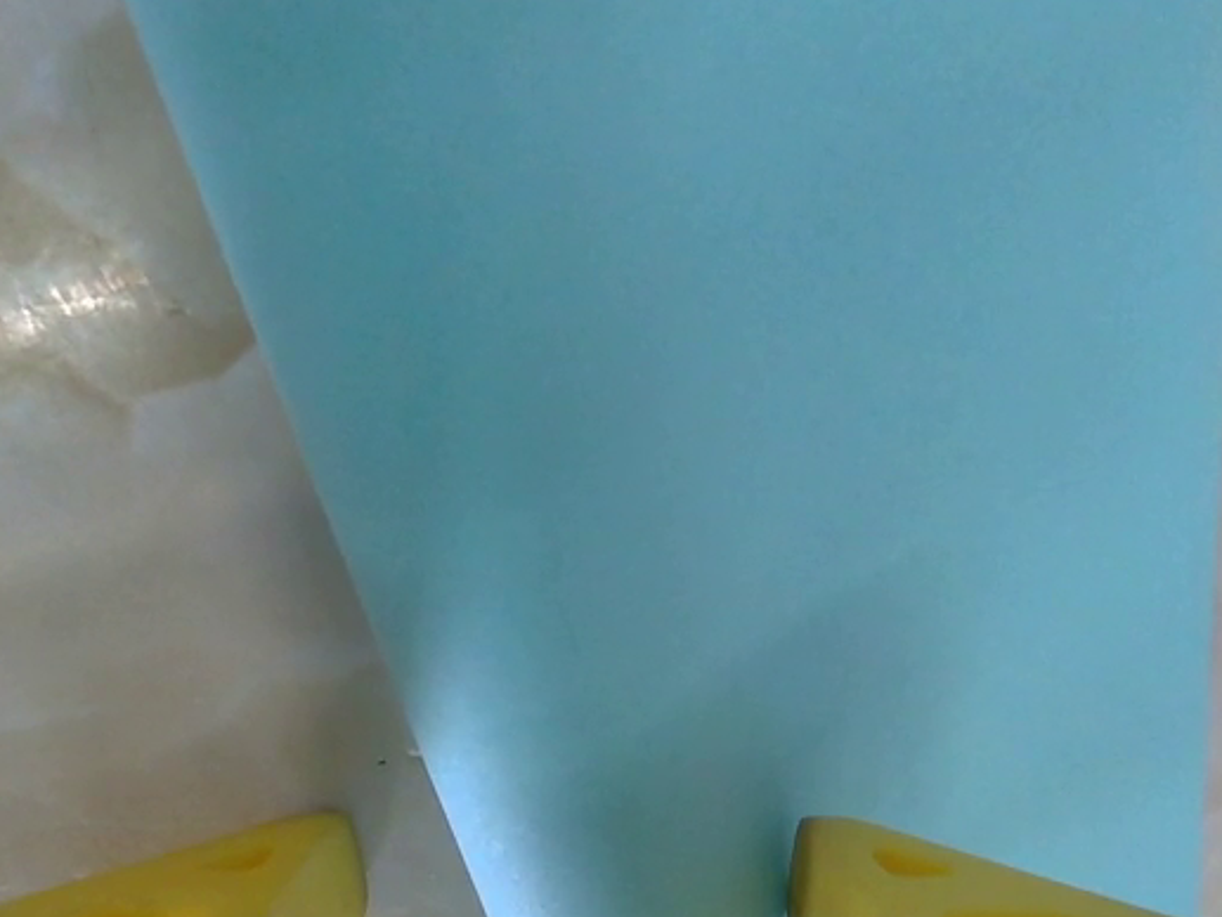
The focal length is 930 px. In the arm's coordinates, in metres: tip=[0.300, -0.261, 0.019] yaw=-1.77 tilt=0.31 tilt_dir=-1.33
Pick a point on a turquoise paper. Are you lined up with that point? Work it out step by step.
Turquoise paper: pixel (738, 313)
Where the gripper would land: (569, 854)
Error right in the picture ≈ 0.016 m
Error up in the picture ≈ 0.053 m
Picture right, in the arm's axes = (cos(yaw), sin(yaw)) = (cos(-1.77), sin(-1.77)) = (-0.198, -0.980)
Picture up, in the arm's axes = (-sin(yaw), cos(yaw)) = (0.980, -0.198)
Move = error right · picture right + error up · picture up = 0.016 · (-0.198, -0.980) + 0.053 · (0.980, -0.198) = (0.049, -0.026) m
Target = tip + move = (0.300, -0.261) + (0.049, -0.026) = (0.349, -0.287) m
Length of the move = √(0.049² + (-0.026)²) = 0.055 m
Lined up (within 0.02 m)? 0.055 ≥ 0.02, so no
